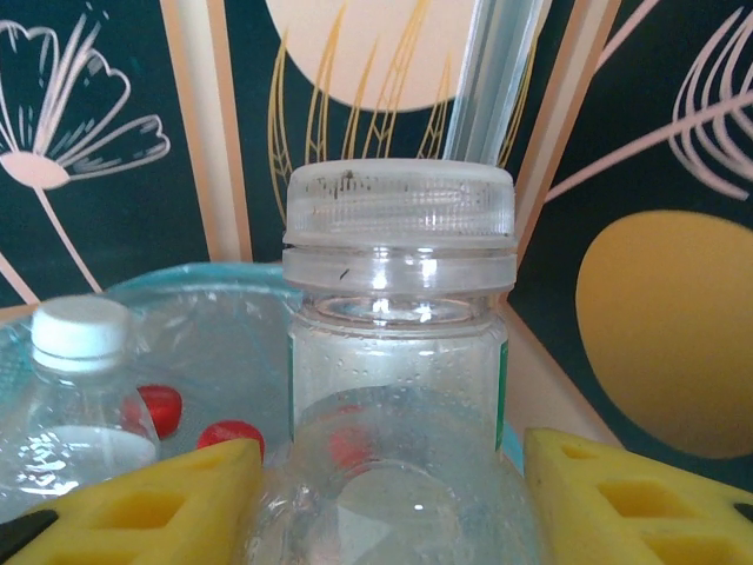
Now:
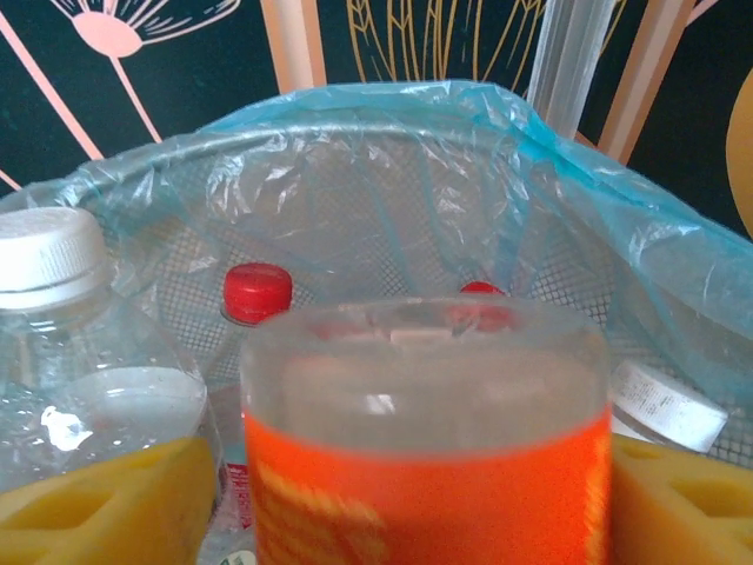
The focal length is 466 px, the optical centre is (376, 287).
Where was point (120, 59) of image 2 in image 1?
[45, 190]
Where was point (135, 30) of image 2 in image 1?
[64, 167]
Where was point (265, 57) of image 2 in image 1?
[190, 192]
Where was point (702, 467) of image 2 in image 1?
on the gripper
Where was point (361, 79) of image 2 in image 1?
[280, 212]
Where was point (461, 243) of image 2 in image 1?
hidden
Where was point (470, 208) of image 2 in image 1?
hidden
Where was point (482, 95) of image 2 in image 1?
hidden
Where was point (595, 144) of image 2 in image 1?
hidden
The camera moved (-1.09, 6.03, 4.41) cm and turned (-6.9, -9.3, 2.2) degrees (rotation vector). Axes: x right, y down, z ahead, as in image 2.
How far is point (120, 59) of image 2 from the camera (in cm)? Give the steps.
Match in image 1: (45, 190)
Lens distortion: small
Without the rotation = (45, 190) rotated by (6.9, 9.3, -2.2) degrees = (136, 153)
Disparity in y = 153 − 59 = 94 px
Pixels from centre = 153 − 287 = -134 px
Depth = (focal length × move down − pixels from centre × move ahead) / disparity = (466 × 6.03 − (-134) × 4.41) / 94 = (2809.98 − (-590.94)) / 94 = 3400.92 / 94 = 36.2 cm
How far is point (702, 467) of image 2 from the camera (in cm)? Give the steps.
Match in image 1: it moves with the camera, so can't triangulate
Estimated depth ≈ 7.1 cm
